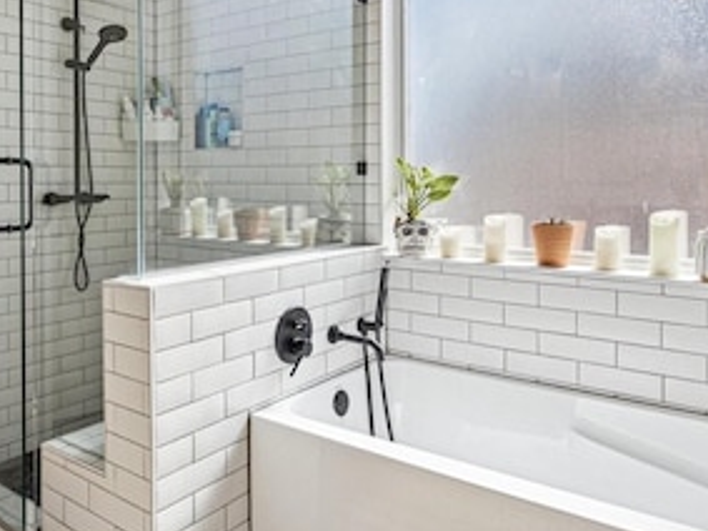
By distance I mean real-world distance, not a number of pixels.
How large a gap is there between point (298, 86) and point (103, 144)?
76 centimetres

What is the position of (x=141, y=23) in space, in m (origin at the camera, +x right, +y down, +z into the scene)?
(-0.59, -0.67, 1.66)

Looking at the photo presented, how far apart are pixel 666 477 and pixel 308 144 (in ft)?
4.95

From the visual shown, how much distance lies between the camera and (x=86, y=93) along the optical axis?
1859mm

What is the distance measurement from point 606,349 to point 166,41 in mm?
1609

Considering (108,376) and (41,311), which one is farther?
(41,311)

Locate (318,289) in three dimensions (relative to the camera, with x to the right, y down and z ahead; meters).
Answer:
(-0.12, 0.07, 2.10)

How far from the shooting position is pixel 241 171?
2082mm

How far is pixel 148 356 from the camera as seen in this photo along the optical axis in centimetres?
155

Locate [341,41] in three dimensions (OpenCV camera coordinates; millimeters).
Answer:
(-56, -881, 2410)

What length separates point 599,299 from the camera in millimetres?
2052

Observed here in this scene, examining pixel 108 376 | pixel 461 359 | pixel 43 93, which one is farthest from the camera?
pixel 461 359

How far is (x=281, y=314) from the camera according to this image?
194 centimetres

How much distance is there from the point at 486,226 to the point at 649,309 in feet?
1.82

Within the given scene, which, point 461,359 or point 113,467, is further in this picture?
point 461,359

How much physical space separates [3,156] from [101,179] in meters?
0.68

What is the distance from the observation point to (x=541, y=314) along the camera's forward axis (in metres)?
2.15

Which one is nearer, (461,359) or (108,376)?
(108,376)

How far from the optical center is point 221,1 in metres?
1.98

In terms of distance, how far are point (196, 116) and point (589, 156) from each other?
51.0 inches

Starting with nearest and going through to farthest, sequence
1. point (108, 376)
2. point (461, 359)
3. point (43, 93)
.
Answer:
point (108, 376)
point (43, 93)
point (461, 359)

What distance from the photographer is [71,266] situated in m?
1.97

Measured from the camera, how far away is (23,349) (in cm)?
214
